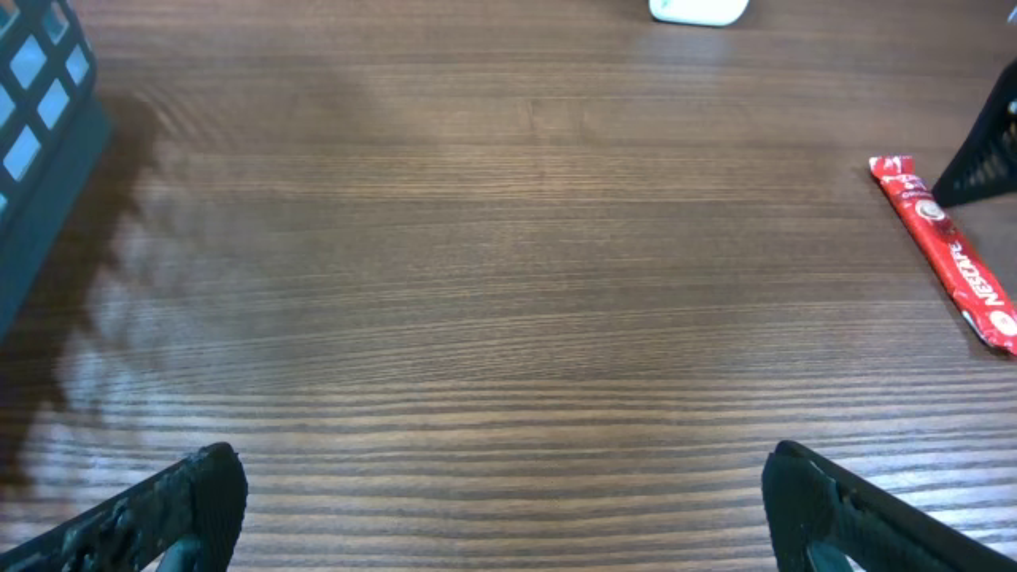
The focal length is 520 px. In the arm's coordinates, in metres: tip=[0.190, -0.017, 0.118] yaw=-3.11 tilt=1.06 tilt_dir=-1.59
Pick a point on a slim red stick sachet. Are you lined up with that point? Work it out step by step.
Slim red stick sachet: pixel (982, 302)
Going straight down, the gripper lands at: (475, 560)
Offset right in the picture ≈ 0.288 m
Offset up in the picture ≈ 0.137 m
Picture right, in the arm's axes = (cos(yaw), sin(yaw)) = (cos(-3.11), sin(-3.11)) = (-1.000, -0.032)
Picture up, in the arm's axes = (-sin(yaw), cos(yaw)) = (0.032, -1.000)
Move = offset right · picture right + offset up · picture up = 0.288 · (-1.000, -0.032) + 0.137 · (0.032, -1.000) = (-0.284, -0.146) m
Target = tip + move = (0.190, -0.017) + (-0.284, -0.146) = (-0.094, -0.163) m
Distance to move = √((-0.284)² + (-0.146)²) = 0.319 m
Lined up (within 0.02 m)? 0.319 ≥ 0.02, so no
